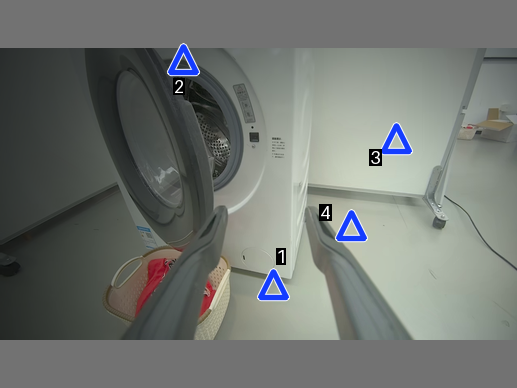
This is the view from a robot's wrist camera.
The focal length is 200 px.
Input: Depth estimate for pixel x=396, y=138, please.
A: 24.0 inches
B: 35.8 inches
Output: B
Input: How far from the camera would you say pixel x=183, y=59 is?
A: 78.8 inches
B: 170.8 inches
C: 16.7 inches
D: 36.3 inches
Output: C
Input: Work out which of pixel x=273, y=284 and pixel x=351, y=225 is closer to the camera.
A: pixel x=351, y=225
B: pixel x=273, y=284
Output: B
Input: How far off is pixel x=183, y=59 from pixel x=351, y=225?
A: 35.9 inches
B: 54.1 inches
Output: A
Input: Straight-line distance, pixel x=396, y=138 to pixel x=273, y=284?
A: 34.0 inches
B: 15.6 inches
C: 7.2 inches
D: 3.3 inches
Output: A
